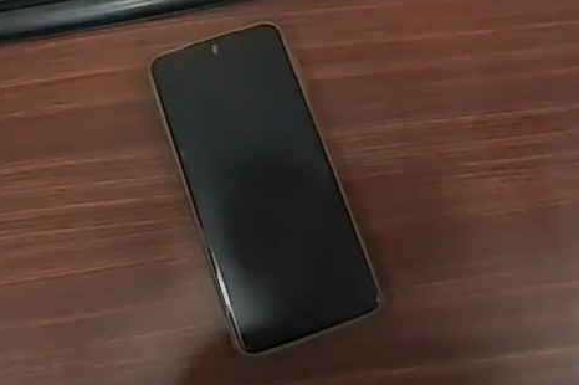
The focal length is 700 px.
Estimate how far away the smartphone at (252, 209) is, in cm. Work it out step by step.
Edge pixels: (212, 37), (313, 336)
Physical size across the view ≈ 16.5 cm
Size in pixels = sqrt((313 - 212)^2 + (336 - 37)^2) = 316 px
Distance from the camera = focal length * physical size / size in pixels = 700 * 16.5 / 316 = 36.6 cm
